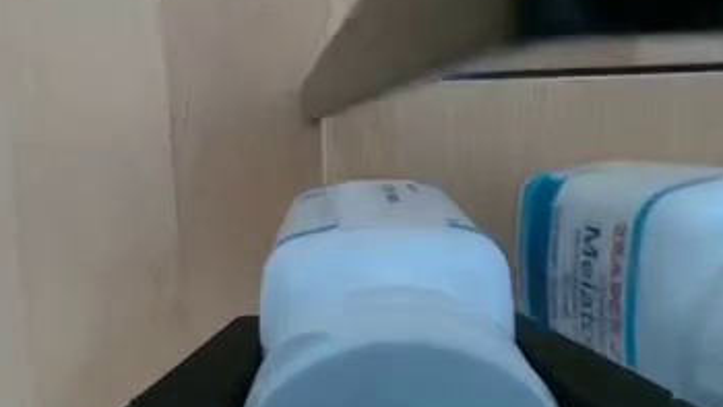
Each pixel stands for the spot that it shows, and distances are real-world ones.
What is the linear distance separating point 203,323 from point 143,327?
1.8cm

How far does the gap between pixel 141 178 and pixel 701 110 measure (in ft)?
0.491

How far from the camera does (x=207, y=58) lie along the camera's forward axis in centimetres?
19.5

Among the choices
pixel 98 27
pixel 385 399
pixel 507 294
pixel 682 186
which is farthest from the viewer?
pixel 98 27

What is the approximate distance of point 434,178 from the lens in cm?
16.1

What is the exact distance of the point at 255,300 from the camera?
20.4 cm

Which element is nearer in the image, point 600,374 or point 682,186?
point 600,374

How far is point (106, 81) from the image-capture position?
0.191 m

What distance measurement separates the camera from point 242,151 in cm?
19.9

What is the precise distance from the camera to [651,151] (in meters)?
0.167

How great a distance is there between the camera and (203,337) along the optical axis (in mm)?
202

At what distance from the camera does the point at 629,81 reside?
0.166 m

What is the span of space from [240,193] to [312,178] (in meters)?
0.022

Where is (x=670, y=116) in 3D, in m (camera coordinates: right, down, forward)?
(0.073, -0.021, 0.168)

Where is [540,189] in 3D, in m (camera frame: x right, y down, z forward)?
(0.039, -0.003, 0.153)

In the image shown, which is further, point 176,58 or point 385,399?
point 176,58

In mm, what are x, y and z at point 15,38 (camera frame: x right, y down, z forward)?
(-99, -47, 186)

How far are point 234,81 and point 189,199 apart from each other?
3.7 centimetres

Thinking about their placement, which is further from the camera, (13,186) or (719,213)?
(13,186)

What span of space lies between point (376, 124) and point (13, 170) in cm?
11.0

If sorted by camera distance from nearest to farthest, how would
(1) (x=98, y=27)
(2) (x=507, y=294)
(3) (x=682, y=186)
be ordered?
(2) (x=507, y=294)
(3) (x=682, y=186)
(1) (x=98, y=27)

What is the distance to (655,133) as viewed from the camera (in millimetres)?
167

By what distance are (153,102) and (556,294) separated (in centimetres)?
12.4
